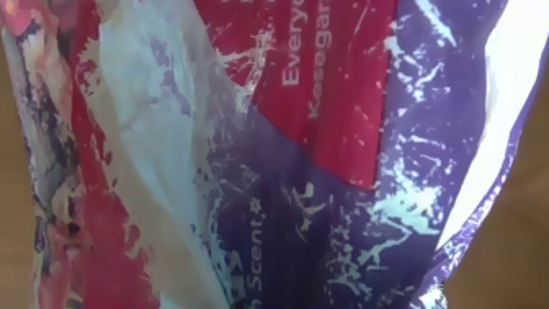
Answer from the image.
1. camera to the packet at x=316, y=98 distance pls
7.0 centimetres
2. please estimate depth for the point at x=499, y=293
47.1 centimetres
3. Of the point at x=441, y=20 and the point at x=107, y=156, which sits deeper in the scene?
the point at x=107, y=156
4. Can you tell how far the point at x=22, y=7 is from the camera?
11.2 centimetres
5. Distance, the packet at x=316, y=98 to the point at x=499, y=293?
46.5 centimetres
6. The point at x=290, y=111 closer than 4 centimetres to the lens?
no
7. Say the depth of the point at x=330, y=301.
6.8 centimetres
8. So how far away from us is the point at x=314, y=149 in this picture?
7.0 centimetres
